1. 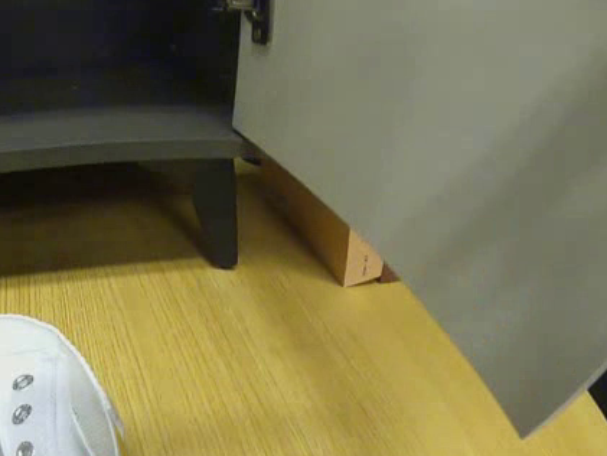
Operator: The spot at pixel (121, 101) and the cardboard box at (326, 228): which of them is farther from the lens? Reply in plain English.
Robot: The cardboard box at (326, 228) is further.
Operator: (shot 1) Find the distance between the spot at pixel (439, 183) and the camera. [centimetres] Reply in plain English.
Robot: Looks like 18.6 cm.
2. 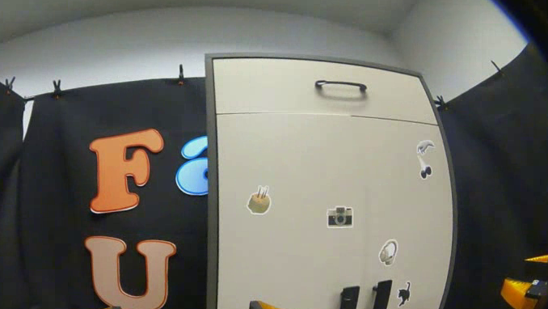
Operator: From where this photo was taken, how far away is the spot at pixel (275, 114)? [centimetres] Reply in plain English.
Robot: Depth: 58.7 cm.
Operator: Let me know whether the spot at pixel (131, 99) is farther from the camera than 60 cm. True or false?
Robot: True.
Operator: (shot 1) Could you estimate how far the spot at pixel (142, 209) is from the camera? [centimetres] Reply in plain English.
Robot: About 43.9 cm from the camera.
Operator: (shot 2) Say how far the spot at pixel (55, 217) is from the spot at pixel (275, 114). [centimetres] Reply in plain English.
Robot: About 86.5 cm.
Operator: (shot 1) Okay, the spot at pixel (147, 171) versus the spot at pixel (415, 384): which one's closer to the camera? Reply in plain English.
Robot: The spot at pixel (415, 384) is nearer.
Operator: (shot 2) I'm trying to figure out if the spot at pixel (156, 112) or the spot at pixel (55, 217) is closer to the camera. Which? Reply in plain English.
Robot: The spot at pixel (55, 217) is nearer the lens.
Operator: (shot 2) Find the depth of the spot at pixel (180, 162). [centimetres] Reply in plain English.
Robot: I'd estimate 87.6 cm.
